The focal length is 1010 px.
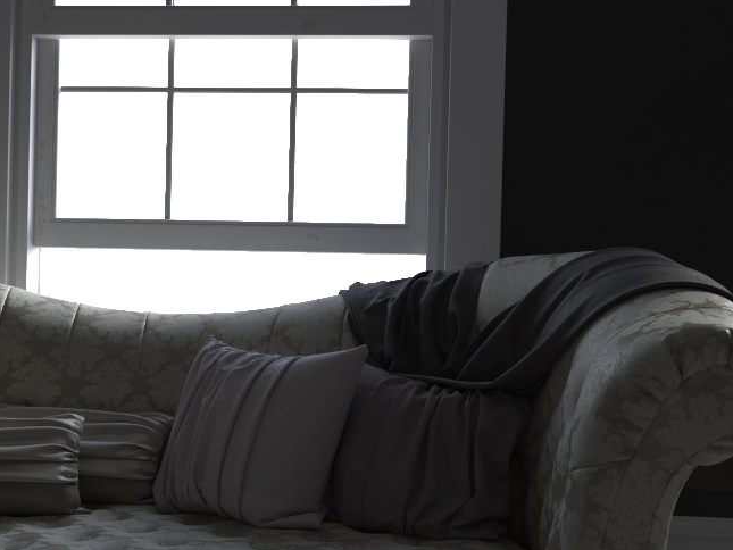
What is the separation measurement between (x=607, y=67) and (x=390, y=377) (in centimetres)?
155

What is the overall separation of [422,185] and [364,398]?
3.71 feet

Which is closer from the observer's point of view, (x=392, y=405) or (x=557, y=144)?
(x=392, y=405)

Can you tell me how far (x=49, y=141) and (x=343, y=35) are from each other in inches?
42.5

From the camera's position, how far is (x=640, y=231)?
342 centimetres

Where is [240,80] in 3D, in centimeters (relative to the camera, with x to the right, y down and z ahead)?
(-43, -67, 351)

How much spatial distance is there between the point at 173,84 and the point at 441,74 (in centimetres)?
92

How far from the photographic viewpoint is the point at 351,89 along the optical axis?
3.47 m

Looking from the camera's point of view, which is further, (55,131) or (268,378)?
(55,131)

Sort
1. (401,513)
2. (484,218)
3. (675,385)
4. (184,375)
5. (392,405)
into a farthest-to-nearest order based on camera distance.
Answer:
1. (484,218)
2. (184,375)
3. (392,405)
4. (401,513)
5. (675,385)

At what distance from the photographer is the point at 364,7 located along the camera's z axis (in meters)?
3.42

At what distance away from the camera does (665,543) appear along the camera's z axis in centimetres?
174

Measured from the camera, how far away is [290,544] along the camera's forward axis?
2148 millimetres

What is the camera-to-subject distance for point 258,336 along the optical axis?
283cm

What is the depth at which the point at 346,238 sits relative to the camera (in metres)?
3.43

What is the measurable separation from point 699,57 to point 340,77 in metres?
1.20

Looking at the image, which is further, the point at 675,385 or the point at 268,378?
the point at 268,378

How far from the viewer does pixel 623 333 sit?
1936 millimetres

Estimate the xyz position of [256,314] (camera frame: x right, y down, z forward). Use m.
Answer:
(-0.32, 0.11, 2.93)

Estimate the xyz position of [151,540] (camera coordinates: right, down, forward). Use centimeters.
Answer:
(-47, 58, 216)

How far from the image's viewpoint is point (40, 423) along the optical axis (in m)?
2.47

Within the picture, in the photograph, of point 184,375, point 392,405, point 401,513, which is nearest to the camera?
point 401,513

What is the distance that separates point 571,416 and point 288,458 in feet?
2.25
